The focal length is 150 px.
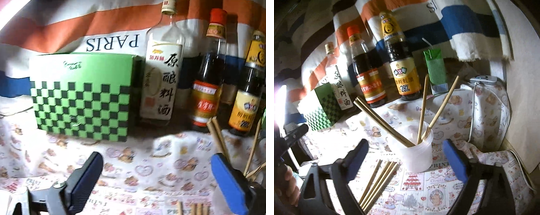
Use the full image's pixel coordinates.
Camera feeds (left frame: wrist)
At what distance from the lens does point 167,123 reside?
28.0 centimetres

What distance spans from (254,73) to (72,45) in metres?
0.40

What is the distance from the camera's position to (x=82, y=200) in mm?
71

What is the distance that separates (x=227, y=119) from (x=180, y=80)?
0.499ft

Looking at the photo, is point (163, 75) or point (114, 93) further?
point (163, 75)

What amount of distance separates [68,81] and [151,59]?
138 millimetres

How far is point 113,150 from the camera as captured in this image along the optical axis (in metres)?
0.27

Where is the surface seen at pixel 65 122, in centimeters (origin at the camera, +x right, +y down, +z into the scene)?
(-11.4, 2.3, 23.0)

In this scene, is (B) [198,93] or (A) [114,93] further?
(B) [198,93]

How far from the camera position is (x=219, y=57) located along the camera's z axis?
0.23 m

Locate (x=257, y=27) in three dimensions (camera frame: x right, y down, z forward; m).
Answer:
(0.266, -0.188, 0.208)

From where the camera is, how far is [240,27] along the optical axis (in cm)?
21.8

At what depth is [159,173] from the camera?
285mm

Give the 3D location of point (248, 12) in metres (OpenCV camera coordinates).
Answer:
(0.231, -0.210, 0.195)

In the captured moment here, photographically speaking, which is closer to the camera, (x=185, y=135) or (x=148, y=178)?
(x=185, y=135)

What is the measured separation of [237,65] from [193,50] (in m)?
0.11

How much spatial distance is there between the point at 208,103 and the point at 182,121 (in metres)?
0.07

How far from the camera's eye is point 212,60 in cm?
23.7

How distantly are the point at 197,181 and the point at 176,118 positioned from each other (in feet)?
0.53

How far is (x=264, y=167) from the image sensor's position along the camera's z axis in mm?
272

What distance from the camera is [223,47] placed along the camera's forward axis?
24.2 cm
